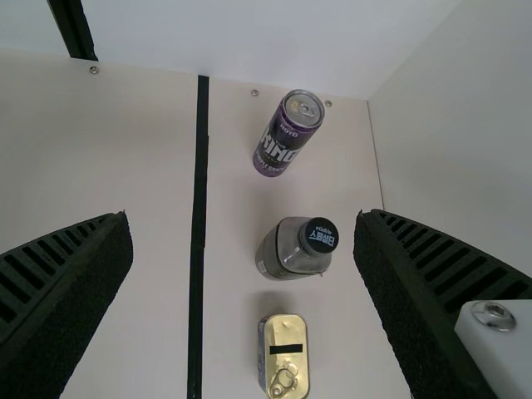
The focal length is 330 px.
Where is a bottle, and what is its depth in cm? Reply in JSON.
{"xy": [294, 251], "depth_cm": 34.8}
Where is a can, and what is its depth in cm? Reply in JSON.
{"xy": [298, 116], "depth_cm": 39.3}
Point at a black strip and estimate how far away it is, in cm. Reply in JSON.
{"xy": [67, 12], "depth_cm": 43.0}
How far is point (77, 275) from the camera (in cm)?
7.9
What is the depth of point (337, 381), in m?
0.448
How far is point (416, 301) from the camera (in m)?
0.072
